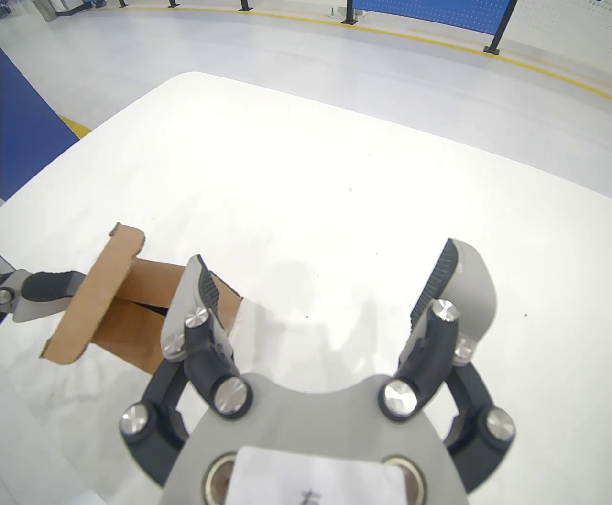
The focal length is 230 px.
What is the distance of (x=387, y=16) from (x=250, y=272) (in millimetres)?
3411

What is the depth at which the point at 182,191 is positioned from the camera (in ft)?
1.104

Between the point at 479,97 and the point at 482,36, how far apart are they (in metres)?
1.001

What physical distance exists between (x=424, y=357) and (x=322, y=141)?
0.379m

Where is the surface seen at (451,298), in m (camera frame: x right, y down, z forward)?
(0.047, 0.020, 0.077)

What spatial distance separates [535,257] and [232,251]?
0.373m

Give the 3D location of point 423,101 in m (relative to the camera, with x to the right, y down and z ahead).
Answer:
(0.803, -0.980, 1.618)

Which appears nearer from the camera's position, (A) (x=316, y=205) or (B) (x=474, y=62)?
(A) (x=316, y=205)

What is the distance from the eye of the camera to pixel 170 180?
13.75 inches

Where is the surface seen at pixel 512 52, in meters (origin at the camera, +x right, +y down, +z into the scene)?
(1.846, -1.719, 1.962)

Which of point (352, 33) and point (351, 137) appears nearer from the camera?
point (351, 137)

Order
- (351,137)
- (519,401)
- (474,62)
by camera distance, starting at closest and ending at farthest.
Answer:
1. (519,401)
2. (351,137)
3. (474,62)

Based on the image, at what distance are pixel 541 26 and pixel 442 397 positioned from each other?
2986mm

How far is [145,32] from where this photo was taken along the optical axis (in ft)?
8.522

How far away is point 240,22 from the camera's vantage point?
258.4cm

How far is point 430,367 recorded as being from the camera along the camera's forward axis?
0.212 ft

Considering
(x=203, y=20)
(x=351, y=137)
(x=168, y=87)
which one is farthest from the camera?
(x=203, y=20)

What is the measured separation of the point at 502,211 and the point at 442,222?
0.091 meters

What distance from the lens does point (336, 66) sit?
75.55 inches

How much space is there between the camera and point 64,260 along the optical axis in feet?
0.919

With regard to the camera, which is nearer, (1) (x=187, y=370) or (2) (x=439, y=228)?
(1) (x=187, y=370)

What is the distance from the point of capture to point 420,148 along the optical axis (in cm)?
37.5

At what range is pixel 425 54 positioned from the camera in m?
2.002
